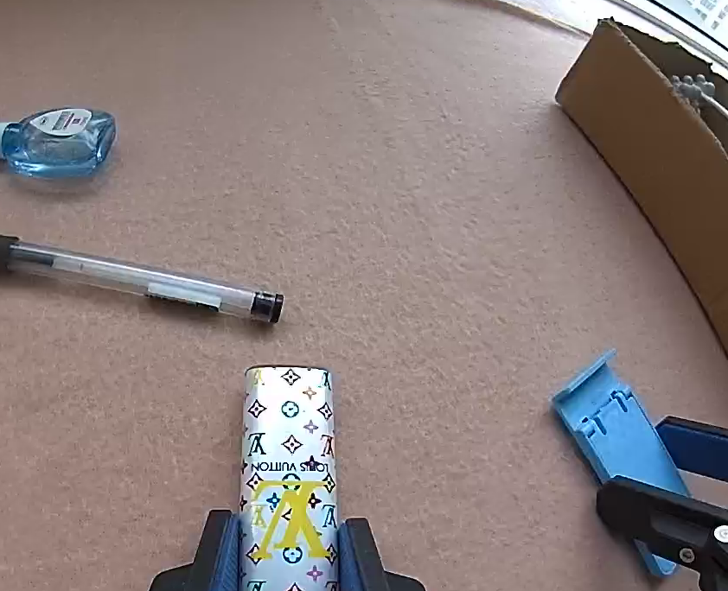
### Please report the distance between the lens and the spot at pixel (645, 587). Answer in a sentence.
The spot at pixel (645, 587) has a depth from the camera of 14.1cm.

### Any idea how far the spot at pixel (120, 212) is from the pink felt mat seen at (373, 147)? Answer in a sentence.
The real-world distance between the spot at pixel (120, 212) and the pink felt mat seen at (373, 147) is approximately 10.2cm.

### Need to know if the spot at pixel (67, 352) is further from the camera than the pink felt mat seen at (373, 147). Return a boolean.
False

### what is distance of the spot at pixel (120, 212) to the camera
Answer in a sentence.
The z-distance from the camera to the spot at pixel (120, 212) is 15.6cm.

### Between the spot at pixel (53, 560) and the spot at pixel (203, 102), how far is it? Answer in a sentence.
Measured point to point, the spot at pixel (203, 102) and the spot at pixel (53, 560) are 17.2cm apart.

